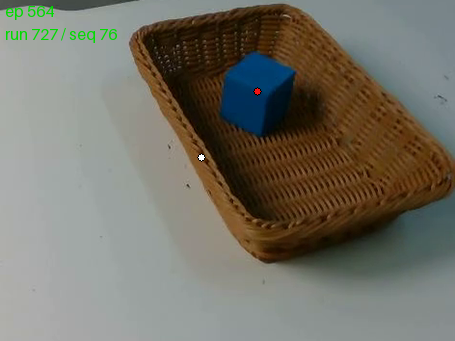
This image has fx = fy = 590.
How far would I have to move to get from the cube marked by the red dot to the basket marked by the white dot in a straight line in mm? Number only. 107
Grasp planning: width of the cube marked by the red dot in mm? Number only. 73
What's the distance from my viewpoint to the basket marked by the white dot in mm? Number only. 480
